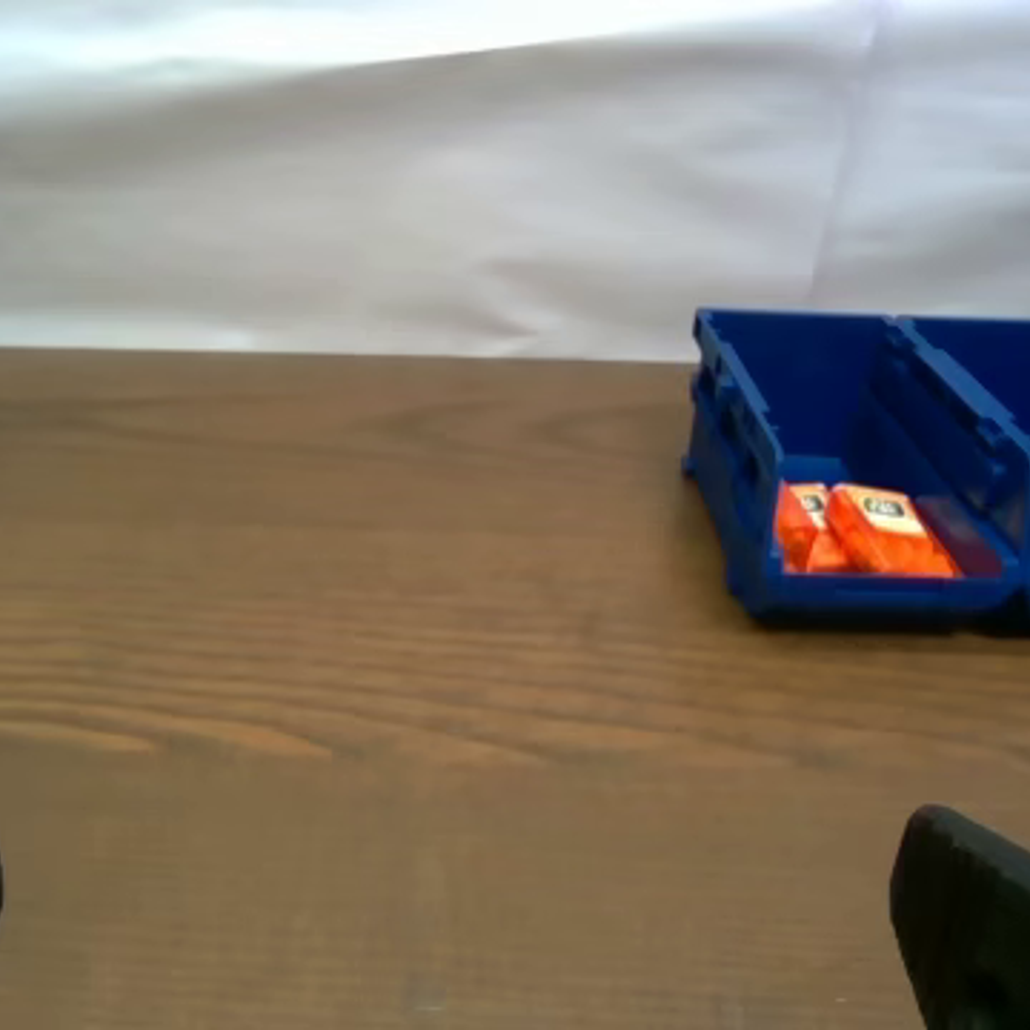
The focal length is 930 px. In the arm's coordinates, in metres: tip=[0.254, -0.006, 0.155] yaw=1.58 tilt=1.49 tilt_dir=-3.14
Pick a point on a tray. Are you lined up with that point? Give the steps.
Tray: at (1019, 599)
Where the gripper would land if it went straight down: below the image
Offset right in the image: about 0.218 m
Offset up in the image: about 0.236 m
Image right, in the arm's axes = (cos(yaw), sin(yaw)) = (cos(1.58), sin(1.58)) = (-0.009, 1.000)
Image up, in the arm's axes = (-sin(yaw), cos(yaw)) = (-1.000, -0.009)
Move = offset right * image right + offset up * image up = 0.218 * (-0.009, 1.000) + 0.236 * (-1.000, -0.009) = (-0.238, 0.216) m
New position = tip + move = (0.254, -0.006) + (-0.238, 0.216) = (0.016, 0.210) m
Distance to move = sqrt((-0.238)^2 + 0.216^2) = 0.321 m
Lined up (within 0.02 m)? 0.321 >= 0.02, so no
